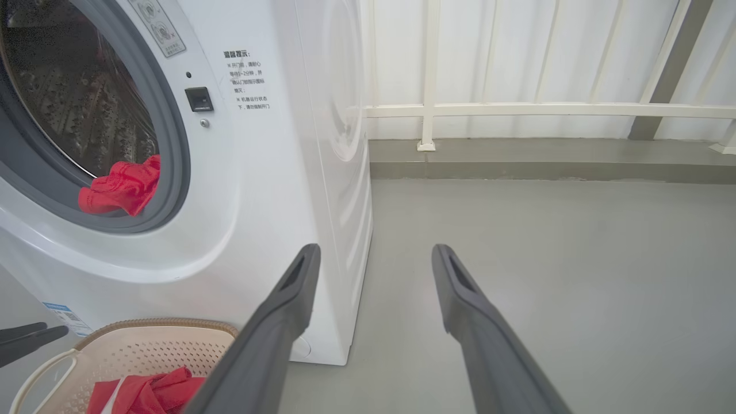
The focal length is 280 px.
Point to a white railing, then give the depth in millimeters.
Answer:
(517, 108), 1072 millimeters

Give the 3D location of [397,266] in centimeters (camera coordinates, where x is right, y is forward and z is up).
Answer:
(8.0, 73.7, -9.7)

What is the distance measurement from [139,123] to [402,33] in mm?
933

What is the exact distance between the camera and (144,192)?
38.1 centimetres

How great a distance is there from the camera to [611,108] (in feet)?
3.336

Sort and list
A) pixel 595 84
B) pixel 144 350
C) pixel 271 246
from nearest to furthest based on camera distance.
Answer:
pixel 271 246 < pixel 144 350 < pixel 595 84

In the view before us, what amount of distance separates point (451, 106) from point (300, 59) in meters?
0.987

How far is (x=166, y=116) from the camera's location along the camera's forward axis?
28.0cm

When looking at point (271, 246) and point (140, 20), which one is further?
point (271, 246)

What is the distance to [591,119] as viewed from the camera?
3.830 feet

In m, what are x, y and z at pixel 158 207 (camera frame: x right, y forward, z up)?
(-0.262, 0.352, 0.028)

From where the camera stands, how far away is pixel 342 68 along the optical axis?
0.418 m

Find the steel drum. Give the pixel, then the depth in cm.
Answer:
(74,104), 52.3 cm

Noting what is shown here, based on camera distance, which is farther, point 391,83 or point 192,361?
point 391,83

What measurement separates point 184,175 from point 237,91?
0.456 ft

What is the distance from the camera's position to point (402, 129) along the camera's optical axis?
4.093ft

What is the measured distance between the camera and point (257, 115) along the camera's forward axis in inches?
9.90

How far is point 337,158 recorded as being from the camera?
1.331 ft

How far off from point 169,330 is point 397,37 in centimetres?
118.1
